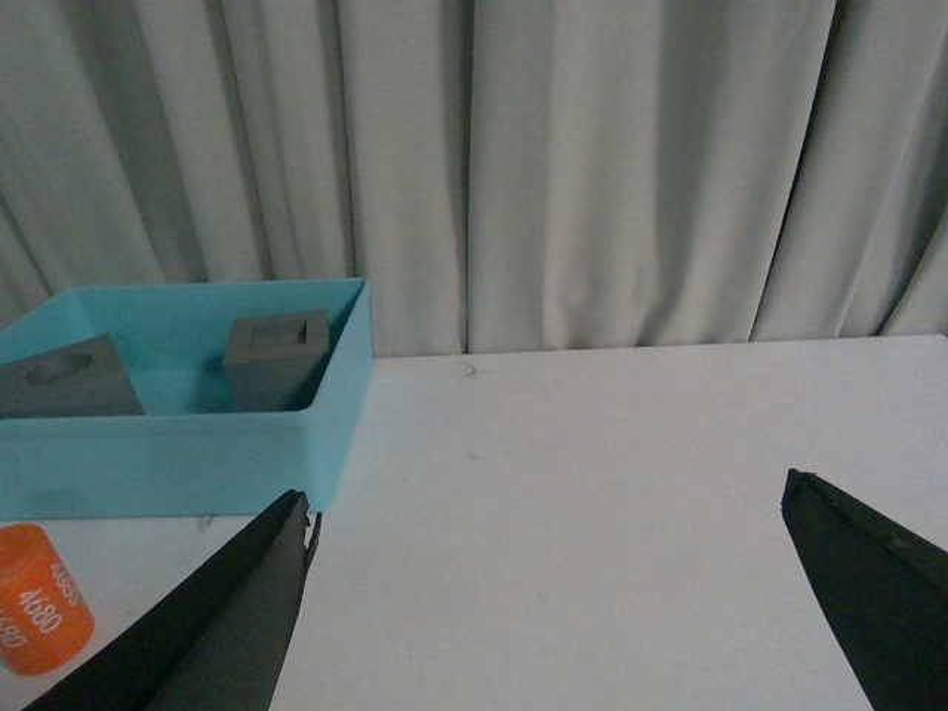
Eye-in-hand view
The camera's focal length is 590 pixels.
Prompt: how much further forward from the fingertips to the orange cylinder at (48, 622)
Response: 144 mm

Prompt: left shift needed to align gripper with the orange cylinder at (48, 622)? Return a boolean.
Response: True

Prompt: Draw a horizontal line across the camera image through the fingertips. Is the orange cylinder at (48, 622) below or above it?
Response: Below

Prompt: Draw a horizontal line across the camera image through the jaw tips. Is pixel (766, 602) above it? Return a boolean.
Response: False

